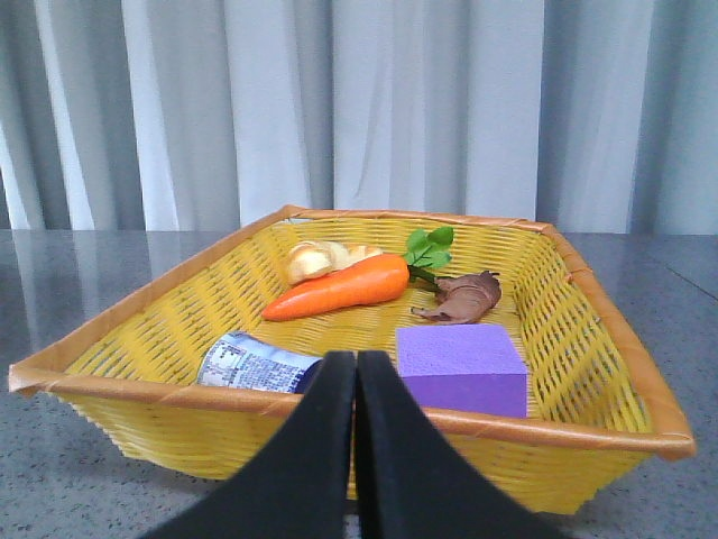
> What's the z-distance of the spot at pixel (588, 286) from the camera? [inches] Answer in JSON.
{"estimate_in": 15.1}
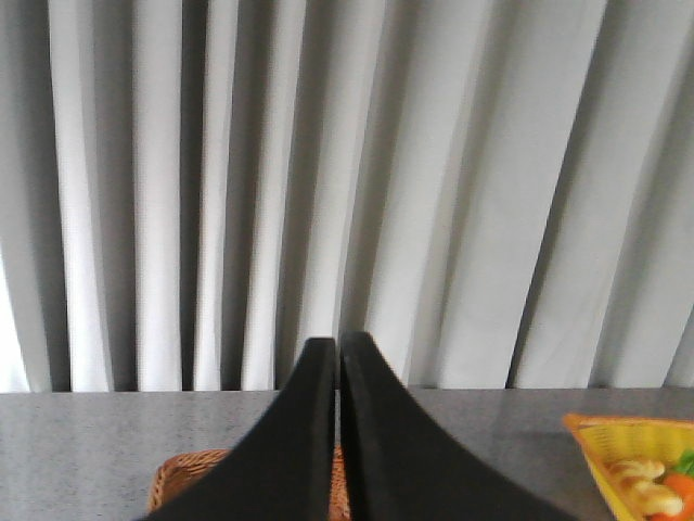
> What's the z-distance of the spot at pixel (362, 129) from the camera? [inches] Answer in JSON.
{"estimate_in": 27.1}
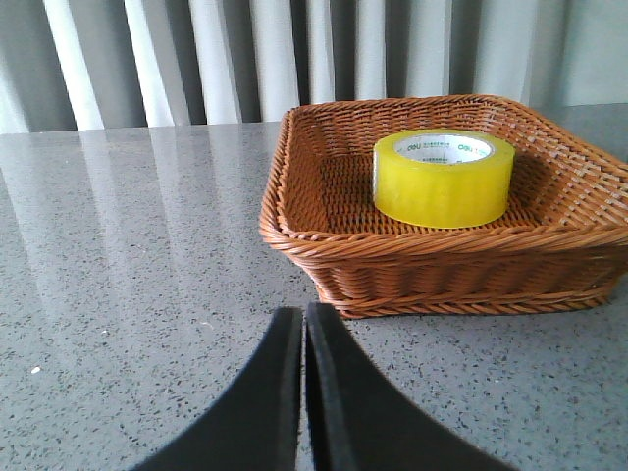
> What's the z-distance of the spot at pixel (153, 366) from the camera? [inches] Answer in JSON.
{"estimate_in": 10.9}
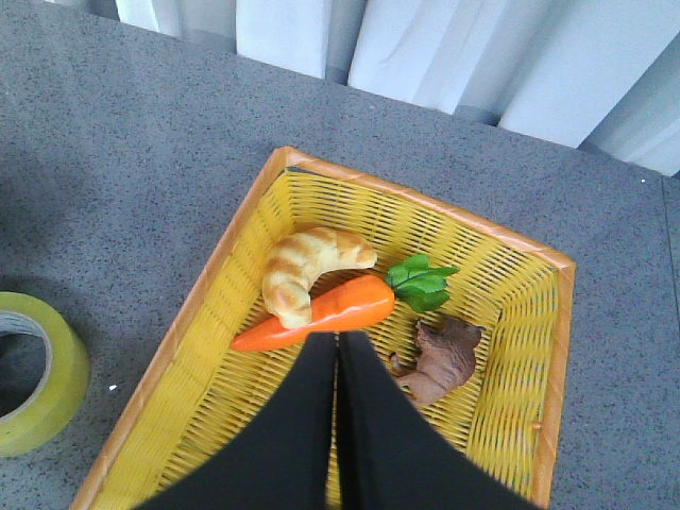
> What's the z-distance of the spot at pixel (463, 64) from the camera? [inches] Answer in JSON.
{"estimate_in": 21.3}
